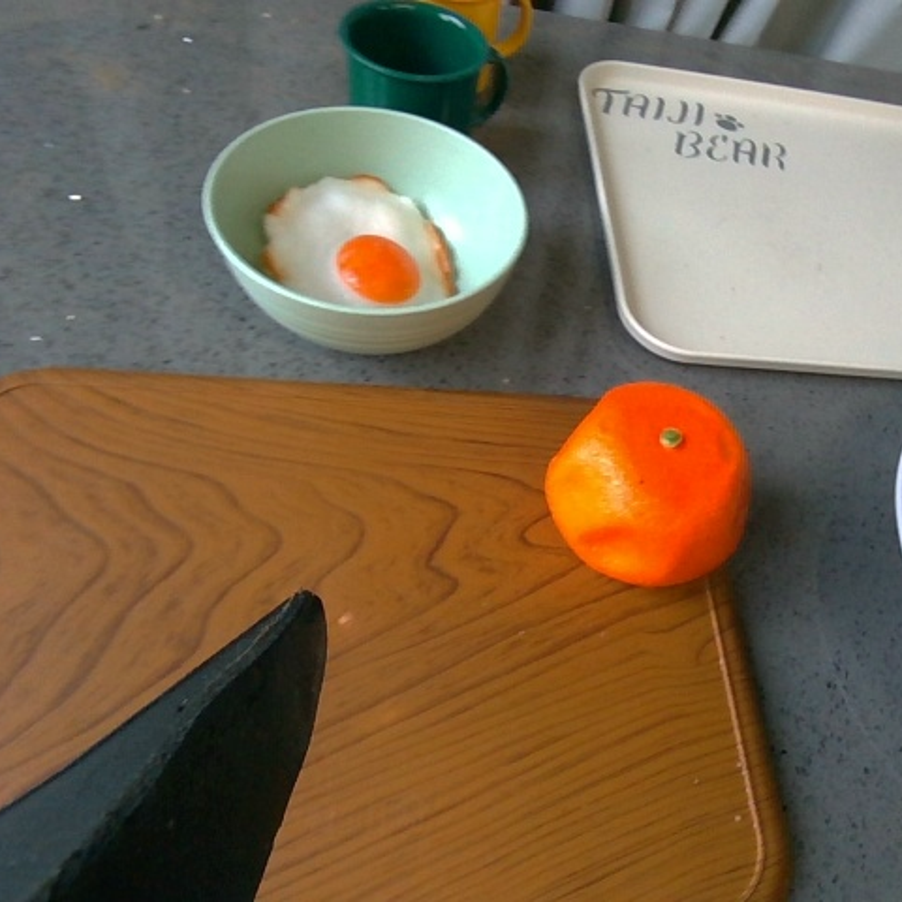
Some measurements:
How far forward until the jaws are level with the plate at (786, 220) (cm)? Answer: Looks like 38.8 cm.
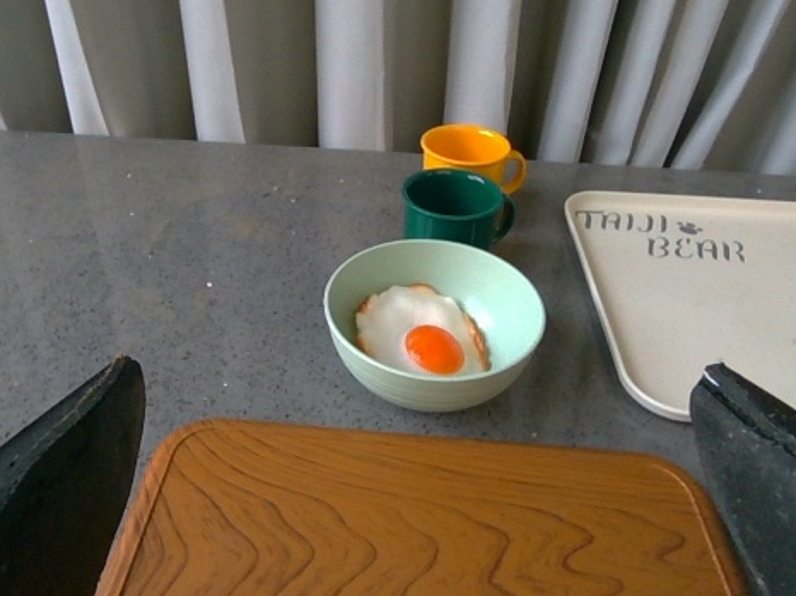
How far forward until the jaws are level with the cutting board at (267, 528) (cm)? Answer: Looks like 13.1 cm.
